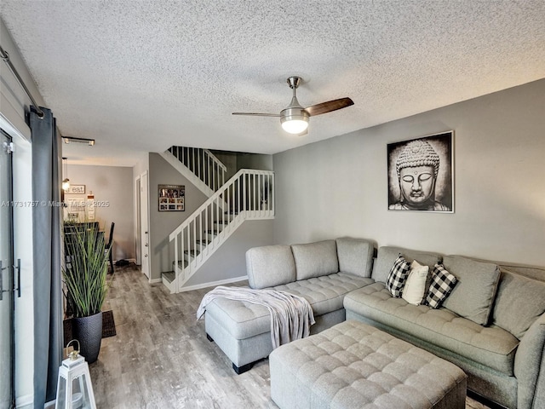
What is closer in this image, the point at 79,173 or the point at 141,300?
the point at 141,300

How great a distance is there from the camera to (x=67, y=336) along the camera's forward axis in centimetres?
302

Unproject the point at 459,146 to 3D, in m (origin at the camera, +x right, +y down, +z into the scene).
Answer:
(2.00, -0.61, 2.91)

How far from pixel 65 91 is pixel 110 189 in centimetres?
519

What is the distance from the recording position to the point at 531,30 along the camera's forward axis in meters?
1.65

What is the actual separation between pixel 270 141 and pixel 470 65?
295 cm

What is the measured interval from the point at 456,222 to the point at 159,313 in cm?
389

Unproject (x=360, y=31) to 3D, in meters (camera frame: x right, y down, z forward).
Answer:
(0.53, -1.04, 1.63)

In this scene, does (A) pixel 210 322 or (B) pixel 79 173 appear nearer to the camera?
(A) pixel 210 322

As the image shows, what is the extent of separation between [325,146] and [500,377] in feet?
11.5

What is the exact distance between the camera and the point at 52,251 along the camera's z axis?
2148mm

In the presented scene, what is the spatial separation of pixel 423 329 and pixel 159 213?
15.5ft

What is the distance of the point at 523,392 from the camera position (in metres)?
1.76

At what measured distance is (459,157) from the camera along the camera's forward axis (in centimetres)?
291

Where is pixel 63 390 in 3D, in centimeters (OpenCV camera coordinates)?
(-139, 124, 181)

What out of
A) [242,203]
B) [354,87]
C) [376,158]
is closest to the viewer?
[354,87]

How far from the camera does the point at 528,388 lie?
1.74m

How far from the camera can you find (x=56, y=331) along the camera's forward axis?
84.0 inches

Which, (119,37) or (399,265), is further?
(399,265)

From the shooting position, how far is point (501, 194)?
2.62m

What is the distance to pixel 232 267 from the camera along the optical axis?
17.4ft

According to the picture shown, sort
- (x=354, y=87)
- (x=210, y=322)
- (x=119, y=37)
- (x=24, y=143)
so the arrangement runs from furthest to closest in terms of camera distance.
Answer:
(x=210, y=322) > (x=354, y=87) > (x=24, y=143) > (x=119, y=37)

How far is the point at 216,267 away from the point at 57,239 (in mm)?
3061
